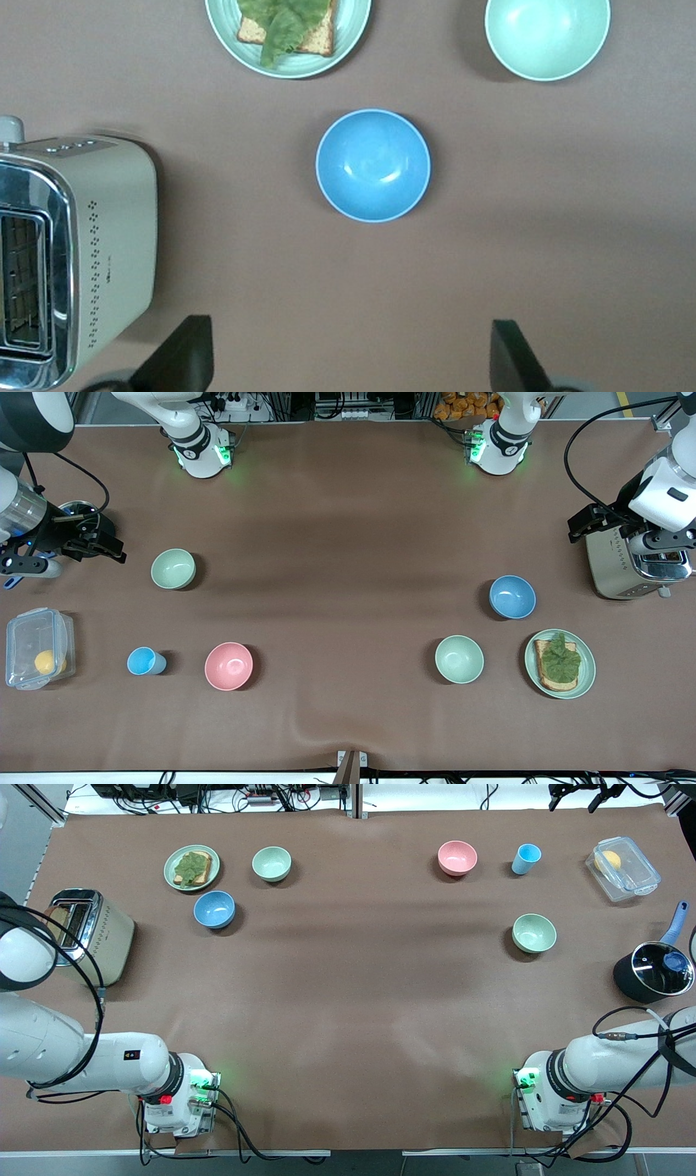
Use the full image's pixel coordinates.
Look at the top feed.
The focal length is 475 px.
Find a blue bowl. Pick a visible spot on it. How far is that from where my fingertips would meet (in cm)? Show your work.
Where the fingertips would meet: pixel (352, 345), depth ≈ 16.4 cm
Blue bowl: pixel (372, 165), depth ≈ 60.3 cm
Forward = object depth - fingertip depth = 60.3 - 16.4 = 43.9 cm
Right of the fingertips ≈ -0.2 cm
Down from the fingertips ≈ -6.4 cm
Straight-line distance = √(forward² + right² + down²) = √(43.9² + (-0.2)² + (-6.4)²) = 44.4 cm
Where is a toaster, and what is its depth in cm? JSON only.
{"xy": [68, 259], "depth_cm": 46.5}
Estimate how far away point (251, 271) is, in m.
0.646
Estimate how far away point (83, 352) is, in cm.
50.7
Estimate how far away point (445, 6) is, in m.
0.572
